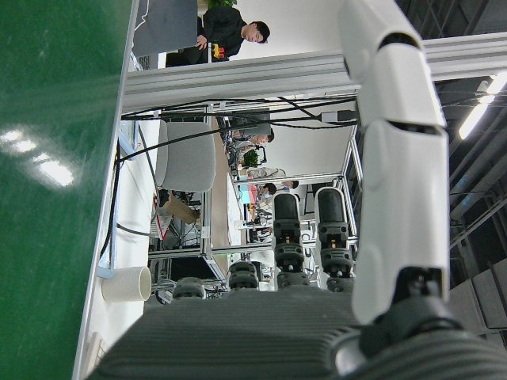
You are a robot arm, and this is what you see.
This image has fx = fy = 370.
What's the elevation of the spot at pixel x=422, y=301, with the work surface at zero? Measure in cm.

17.3 cm

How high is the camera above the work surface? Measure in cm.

13.0 cm

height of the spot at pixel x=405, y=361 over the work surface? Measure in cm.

16.3 cm

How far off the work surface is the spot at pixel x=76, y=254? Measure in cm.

0.0 cm

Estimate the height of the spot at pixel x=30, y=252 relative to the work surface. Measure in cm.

0.0 cm

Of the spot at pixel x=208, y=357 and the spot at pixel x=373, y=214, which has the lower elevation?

the spot at pixel x=208, y=357

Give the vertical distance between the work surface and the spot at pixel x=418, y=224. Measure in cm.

17.5 cm

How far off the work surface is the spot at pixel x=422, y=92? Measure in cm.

18.4 cm

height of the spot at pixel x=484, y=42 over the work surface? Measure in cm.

48.6 cm

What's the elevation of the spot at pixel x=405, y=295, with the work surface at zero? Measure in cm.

17.0 cm

